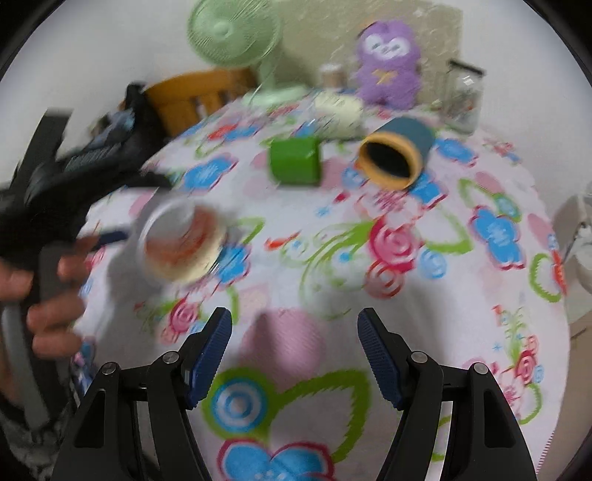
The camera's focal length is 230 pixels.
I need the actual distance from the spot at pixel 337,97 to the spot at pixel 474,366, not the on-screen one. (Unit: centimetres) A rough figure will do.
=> 31 cm
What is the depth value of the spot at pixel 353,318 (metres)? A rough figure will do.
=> 0.15 m
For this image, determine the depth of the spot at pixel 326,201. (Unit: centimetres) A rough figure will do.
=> 22 cm
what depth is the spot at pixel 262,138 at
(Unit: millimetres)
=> 325 mm
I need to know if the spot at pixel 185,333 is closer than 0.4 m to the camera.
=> yep
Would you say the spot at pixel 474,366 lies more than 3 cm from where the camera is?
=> yep
